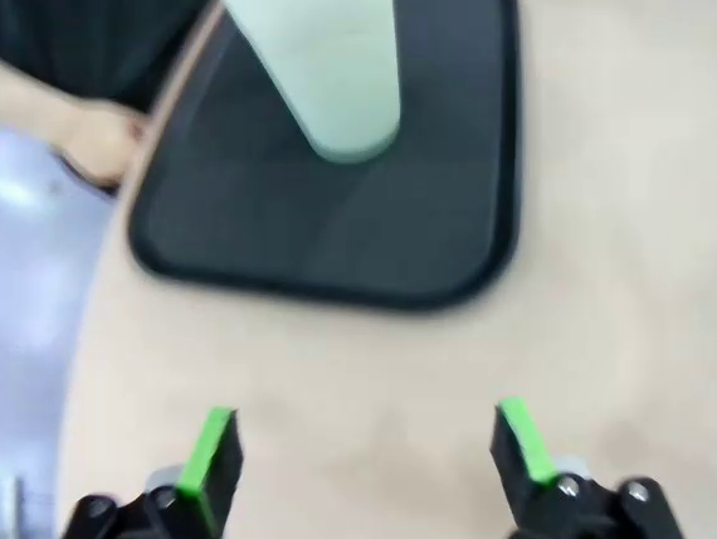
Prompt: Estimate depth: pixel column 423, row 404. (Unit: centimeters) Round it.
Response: The camera is 24 centimeters from pixel column 423, row 404.

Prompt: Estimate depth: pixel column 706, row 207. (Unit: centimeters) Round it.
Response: The camera is 24 centimeters from pixel column 706, row 207.

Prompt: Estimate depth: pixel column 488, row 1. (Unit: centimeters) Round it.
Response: The camera is 33 centimeters from pixel column 488, row 1.

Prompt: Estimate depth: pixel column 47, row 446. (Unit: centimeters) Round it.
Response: The camera is 118 centimeters from pixel column 47, row 446.

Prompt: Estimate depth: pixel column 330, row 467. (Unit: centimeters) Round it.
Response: The camera is 23 centimeters from pixel column 330, row 467.

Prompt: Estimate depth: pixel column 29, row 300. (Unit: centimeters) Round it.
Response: The camera is 137 centimeters from pixel column 29, row 300.

